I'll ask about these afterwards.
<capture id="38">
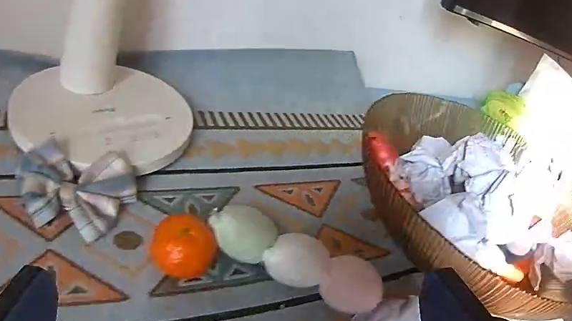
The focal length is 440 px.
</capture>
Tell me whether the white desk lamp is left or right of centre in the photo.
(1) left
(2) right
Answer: (1)
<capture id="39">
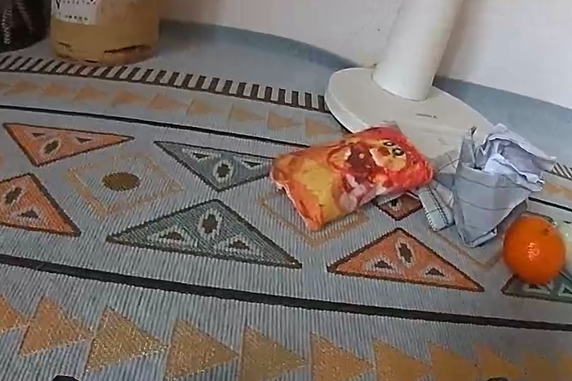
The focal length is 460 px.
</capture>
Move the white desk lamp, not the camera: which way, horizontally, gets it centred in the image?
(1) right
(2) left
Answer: (2)
